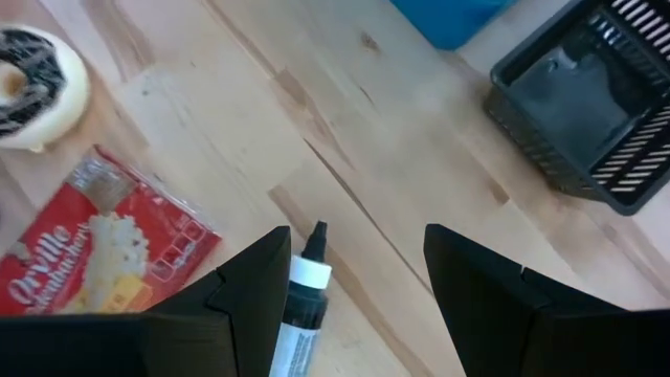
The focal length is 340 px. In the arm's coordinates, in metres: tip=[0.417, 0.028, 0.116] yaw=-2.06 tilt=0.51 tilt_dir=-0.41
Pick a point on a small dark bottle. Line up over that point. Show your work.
Small dark bottle: at (306, 308)
Where the gripper would land: (357, 239)
Error right in the picture ≈ -0.031 m
Error up in the picture ≈ -0.039 m
Picture right, in the arm's axes = (cos(yaw), sin(yaw)) = (cos(-2.06), sin(-2.06)) = (-0.470, -0.883)
Picture up, in the arm's axes = (-sin(yaw), cos(yaw)) = (0.883, -0.470)
Move = error right × picture right + error up × picture up = -0.031 × (-0.470, -0.883) + (-0.039) × (0.883, -0.470) = (-0.020, 0.046) m
Goal = tip + move = (0.417, 0.028) + (-0.020, 0.046) = (0.397, 0.074) m
Distance to move = √((-0.020)² + 0.046²) = 0.050 m
Lined up already (within 0.02 m)? 0.050 ≥ 0.02, so no
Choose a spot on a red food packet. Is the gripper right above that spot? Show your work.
Red food packet: at (108, 252)
Where the gripper would land: (357, 239)
Error right in the picture ≈ -0.157 m
Error up in the picture ≈ -0.010 m
Picture right, in the arm's axes = (cos(yaw), sin(yaw)) = (cos(-2.06), sin(-2.06)) = (-0.470, -0.883)
Picture up, in the arm's axes = (-sin(yaw), cos(yaw)) = (0.883, -0.470)
Move = error right × picture right + error up × picture up = -0.157 × (-0.470, -0.883) + (-0.010) × (0.883, -0.470) = (0.065, 0.143) m
Goal = tip + move = (0.417, 0.028) + (0.065, 0.143) = (0.482, 0.171) m
Distance to move = √(0.065² + 0.143²) = 0.157 m
Lined up (within 0.02 m)? 0.157 ≥ 0.02, so no
